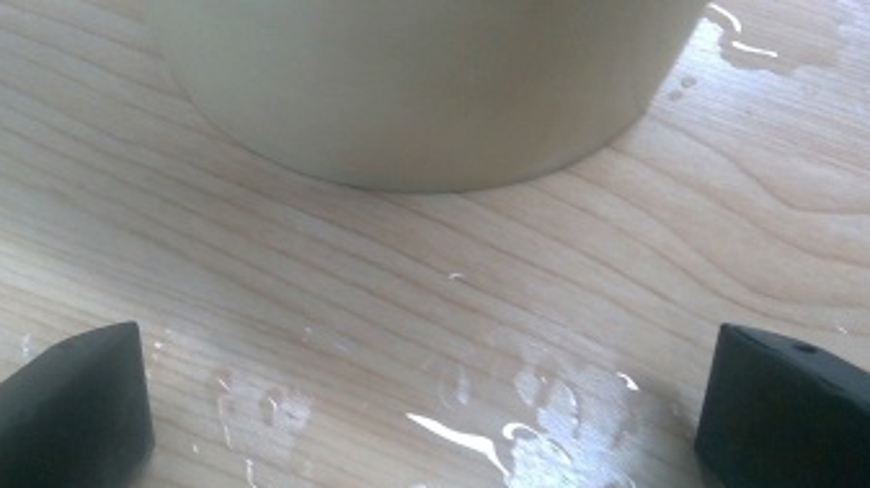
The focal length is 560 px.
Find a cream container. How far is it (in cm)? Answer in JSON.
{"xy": [422, 89], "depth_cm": 10.0}
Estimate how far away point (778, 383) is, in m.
0.072
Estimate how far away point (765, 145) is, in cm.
13.4
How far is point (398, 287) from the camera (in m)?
0.117
